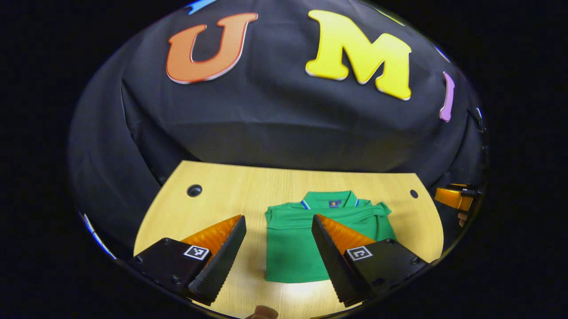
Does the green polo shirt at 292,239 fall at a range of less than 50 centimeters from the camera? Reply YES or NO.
YES
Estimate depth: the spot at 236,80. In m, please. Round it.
0.31 meters
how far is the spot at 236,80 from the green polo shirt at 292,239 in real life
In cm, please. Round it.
49 centimeters
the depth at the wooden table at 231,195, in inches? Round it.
16 inches
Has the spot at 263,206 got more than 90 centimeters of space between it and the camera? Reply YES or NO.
NO
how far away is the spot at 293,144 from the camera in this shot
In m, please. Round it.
0.43 meters
